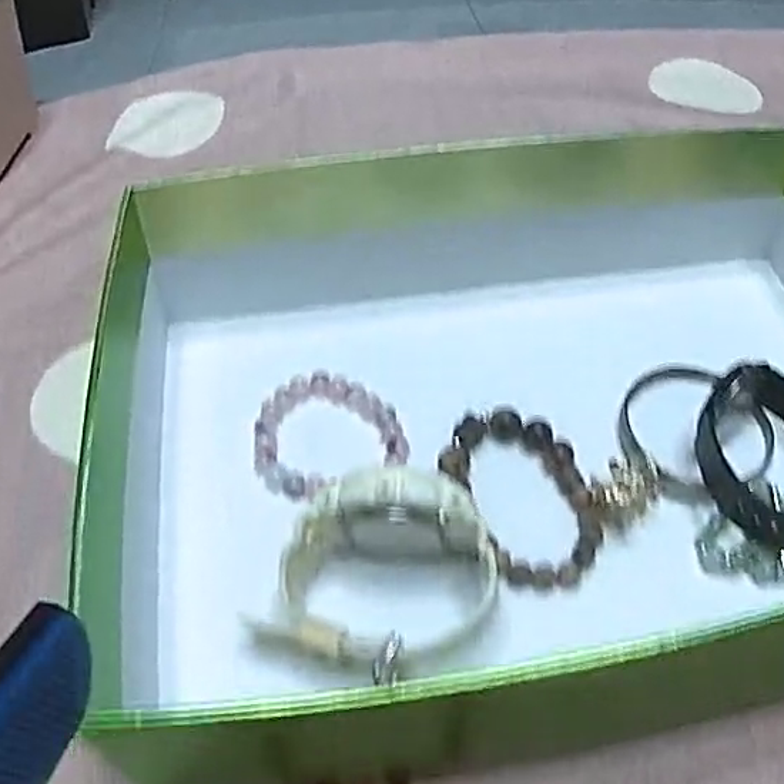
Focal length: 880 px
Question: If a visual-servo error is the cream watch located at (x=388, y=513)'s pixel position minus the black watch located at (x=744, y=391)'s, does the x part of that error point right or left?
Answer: Left.

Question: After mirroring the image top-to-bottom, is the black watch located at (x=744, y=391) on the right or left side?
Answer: Right.

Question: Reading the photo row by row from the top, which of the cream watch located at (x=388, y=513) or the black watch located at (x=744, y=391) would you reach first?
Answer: The black watch.

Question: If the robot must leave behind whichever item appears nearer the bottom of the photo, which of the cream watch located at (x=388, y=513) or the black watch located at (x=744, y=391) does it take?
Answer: The black watch.

